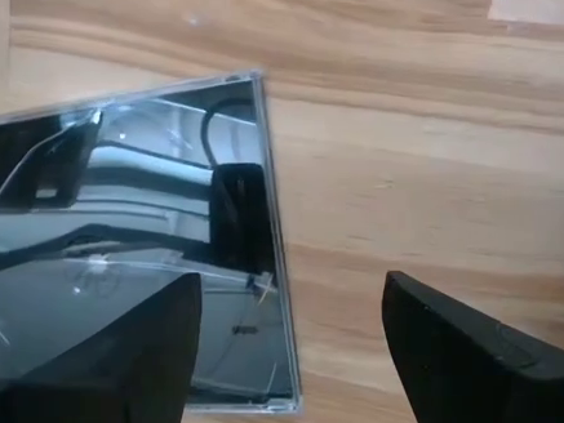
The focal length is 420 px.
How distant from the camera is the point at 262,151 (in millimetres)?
150

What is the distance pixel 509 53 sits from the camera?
0.14m

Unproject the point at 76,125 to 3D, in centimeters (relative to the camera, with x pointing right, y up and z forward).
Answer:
(-8.1, 3.4, 15.8)

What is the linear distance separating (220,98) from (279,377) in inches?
4.32

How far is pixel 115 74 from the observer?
153mm

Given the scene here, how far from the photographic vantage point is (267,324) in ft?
0.53

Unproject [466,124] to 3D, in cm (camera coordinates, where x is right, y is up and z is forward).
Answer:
(6.0, 2.8, 14.0)

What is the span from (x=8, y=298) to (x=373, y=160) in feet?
0.55

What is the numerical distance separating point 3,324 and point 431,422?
7.26 inches

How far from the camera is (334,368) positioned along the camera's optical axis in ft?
0.53

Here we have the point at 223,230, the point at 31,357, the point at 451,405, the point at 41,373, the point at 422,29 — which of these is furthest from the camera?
the point at 31,357

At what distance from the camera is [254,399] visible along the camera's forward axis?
16.9cm

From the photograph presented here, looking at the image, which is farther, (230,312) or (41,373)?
(230,312)

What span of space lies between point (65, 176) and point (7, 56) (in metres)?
0.05

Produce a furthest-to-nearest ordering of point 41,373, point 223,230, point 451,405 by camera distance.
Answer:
point 223,230, point 451,405, point 41,373

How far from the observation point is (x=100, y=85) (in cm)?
15.4

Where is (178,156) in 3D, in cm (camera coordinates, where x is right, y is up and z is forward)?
(-3.9, 2.1, 15.5)

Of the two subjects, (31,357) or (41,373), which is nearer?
(41,373)

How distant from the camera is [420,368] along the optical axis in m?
0.09

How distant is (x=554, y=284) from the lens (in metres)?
0.14

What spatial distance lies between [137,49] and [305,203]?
84mm

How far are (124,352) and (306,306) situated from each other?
0.10 m
